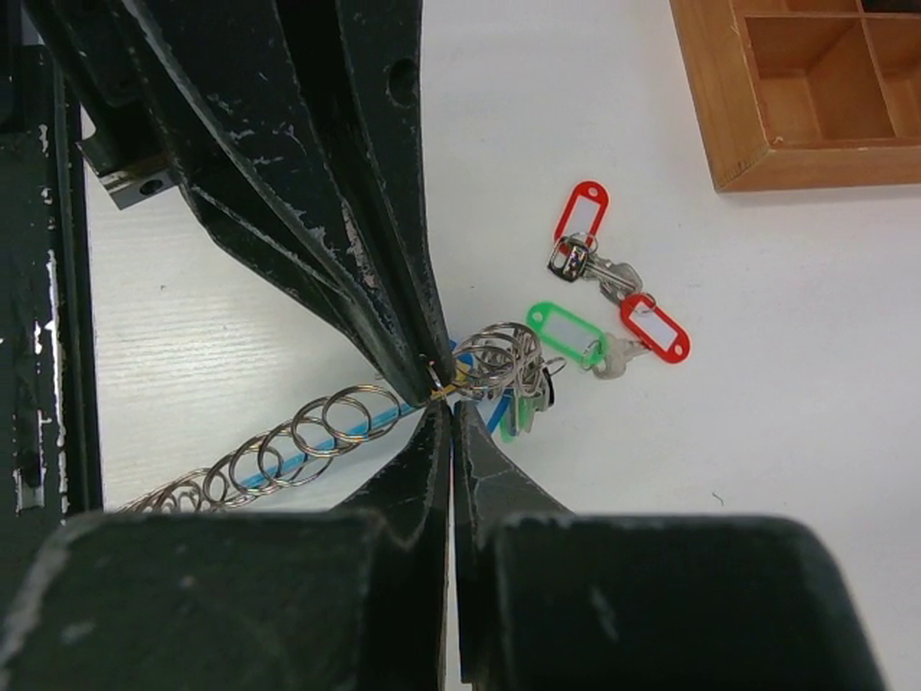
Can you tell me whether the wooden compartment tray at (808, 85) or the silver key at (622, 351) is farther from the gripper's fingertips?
the wooden compartment tray
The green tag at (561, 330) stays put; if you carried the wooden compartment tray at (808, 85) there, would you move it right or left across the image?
left
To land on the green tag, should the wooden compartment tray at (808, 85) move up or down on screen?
down
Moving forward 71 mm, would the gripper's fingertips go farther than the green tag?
no
